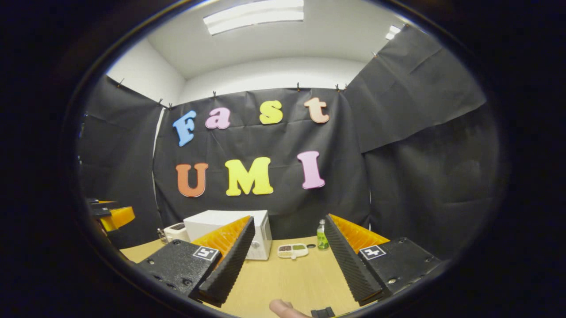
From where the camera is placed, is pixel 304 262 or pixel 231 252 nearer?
pixel 231 252

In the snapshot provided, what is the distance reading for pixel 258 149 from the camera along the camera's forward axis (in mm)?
1043

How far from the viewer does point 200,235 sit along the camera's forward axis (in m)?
0.51

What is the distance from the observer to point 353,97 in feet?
3.29

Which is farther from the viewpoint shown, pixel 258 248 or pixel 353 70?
pixel 353 70

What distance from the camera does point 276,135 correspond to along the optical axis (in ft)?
3.48

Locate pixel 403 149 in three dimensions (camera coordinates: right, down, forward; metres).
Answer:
(0.686, -0.076, 0.586)

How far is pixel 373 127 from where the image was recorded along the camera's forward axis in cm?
82.0

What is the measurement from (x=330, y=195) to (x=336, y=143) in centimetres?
45.3

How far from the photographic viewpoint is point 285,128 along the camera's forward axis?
1076 millimetres

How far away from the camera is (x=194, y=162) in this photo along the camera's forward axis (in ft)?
3.22

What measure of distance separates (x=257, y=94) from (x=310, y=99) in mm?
472

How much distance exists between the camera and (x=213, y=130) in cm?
104.2

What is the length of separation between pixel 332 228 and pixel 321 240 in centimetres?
60.6

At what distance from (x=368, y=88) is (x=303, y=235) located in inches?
52.48

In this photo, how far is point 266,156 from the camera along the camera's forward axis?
103.8cm

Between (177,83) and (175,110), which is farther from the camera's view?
(177,83)

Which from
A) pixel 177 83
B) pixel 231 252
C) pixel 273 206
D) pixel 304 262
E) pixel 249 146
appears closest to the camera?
pixel 231 252

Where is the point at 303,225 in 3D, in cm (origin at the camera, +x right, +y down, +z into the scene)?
(14.3, 51.6, 91.2)

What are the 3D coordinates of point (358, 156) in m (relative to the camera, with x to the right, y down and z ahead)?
(0.592, -0.046, 1.003)

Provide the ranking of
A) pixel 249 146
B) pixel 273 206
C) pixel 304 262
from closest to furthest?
pixel 304 262 → pixel 273 206 → pixel 249 146

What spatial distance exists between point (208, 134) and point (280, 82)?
1221 millimetres

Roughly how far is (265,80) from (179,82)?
1.57 m
